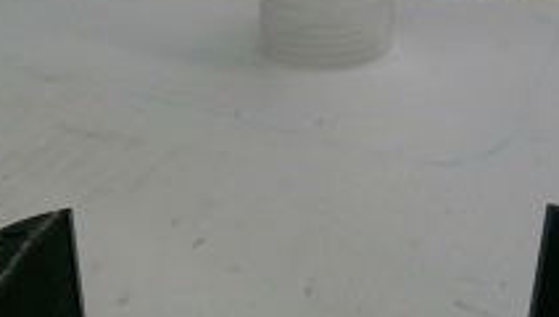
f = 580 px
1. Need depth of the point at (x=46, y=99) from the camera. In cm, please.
28.7 cm
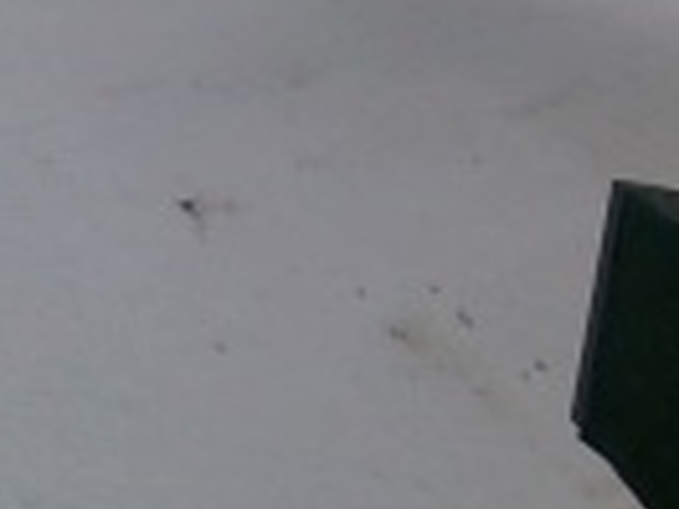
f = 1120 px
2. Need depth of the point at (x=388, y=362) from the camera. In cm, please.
21.3 cm
